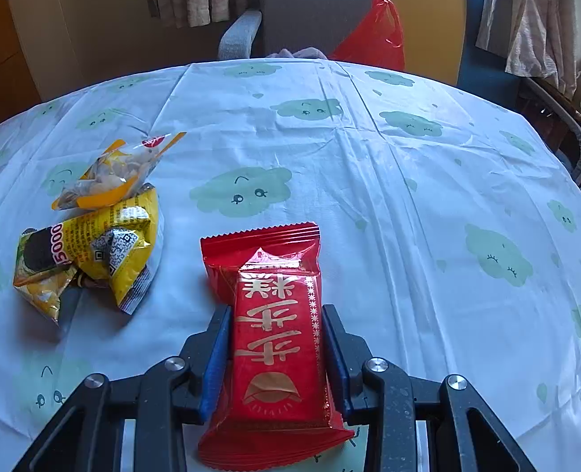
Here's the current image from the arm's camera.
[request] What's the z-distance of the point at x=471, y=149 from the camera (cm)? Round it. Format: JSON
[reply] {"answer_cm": 22}
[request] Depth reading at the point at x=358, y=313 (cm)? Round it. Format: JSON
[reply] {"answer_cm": 13}
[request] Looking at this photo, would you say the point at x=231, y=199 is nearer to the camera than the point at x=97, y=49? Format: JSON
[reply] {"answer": true}
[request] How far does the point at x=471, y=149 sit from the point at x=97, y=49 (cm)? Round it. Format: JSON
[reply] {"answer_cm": 160}
